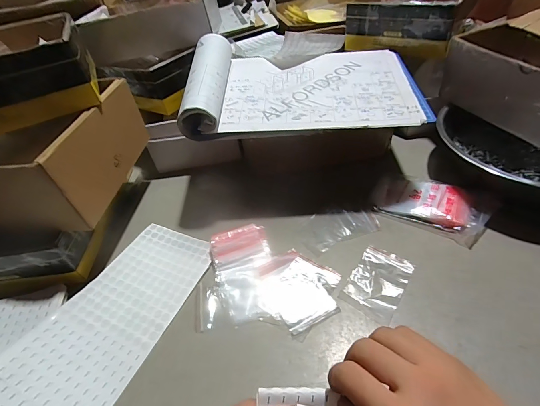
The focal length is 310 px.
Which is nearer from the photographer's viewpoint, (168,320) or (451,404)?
(451,404)

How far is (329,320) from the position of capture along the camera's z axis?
1.116 feet

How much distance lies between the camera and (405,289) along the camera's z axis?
0.354 m

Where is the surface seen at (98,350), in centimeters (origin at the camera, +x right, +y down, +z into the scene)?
(-18.7, 16.1, 33.9)

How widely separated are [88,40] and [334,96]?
0.431 m

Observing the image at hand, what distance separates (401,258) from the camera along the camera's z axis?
387mm

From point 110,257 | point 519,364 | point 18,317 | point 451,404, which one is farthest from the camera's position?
point 110,257

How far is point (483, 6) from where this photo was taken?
842 millimetres

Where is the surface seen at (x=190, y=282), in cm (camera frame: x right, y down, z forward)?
(-10.0, 10.0, 39.1)

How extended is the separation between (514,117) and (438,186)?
0.421 feet

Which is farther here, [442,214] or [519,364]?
[442,214]

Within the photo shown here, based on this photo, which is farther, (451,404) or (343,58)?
(343,58)

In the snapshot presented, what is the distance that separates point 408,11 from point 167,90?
0.407 meters

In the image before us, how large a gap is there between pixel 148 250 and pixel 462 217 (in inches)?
16.67

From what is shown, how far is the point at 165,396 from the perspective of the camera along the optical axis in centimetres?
30.8

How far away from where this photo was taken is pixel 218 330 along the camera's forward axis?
0.341 metres

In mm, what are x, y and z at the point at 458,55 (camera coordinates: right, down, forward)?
(288, -224, 475)

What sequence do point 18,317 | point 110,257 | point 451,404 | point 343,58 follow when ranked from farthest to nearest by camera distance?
point 343,58
point 110,257
point 18,317
point 451,404

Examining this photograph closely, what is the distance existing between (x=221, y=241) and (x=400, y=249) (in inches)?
9.03

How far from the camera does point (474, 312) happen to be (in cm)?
32.9

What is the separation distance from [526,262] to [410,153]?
24.5 centimetres

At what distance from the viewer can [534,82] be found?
38.5 cm

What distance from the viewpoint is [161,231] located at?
1.507ft
